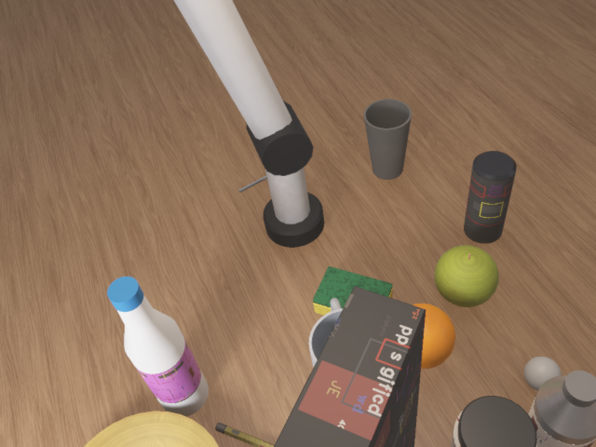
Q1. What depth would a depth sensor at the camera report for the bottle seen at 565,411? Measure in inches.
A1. 22 inches.

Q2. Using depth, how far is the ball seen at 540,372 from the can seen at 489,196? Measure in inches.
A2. 9 inches.

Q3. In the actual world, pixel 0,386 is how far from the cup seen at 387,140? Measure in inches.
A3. 24 inches.

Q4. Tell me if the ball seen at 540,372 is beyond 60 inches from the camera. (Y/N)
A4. N.

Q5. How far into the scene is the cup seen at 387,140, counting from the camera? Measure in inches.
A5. 34 inches.

